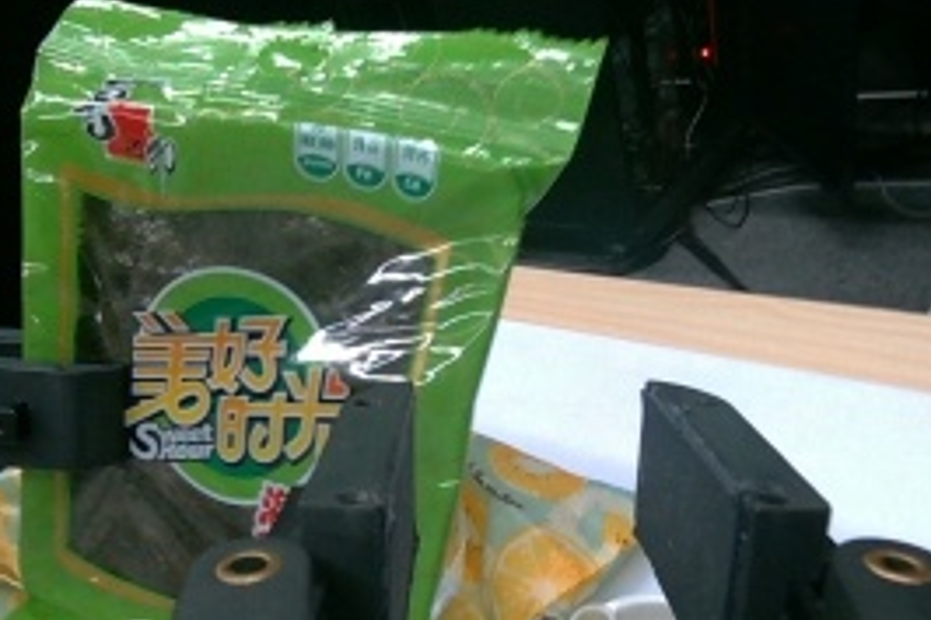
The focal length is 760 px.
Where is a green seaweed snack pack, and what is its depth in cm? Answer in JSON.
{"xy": [288, 176], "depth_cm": 16.2}
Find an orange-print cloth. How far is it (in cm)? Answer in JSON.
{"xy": [544, 530], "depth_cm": 31.2}
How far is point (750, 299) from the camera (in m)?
0.490
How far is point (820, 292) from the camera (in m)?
1.550
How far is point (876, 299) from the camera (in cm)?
148.7
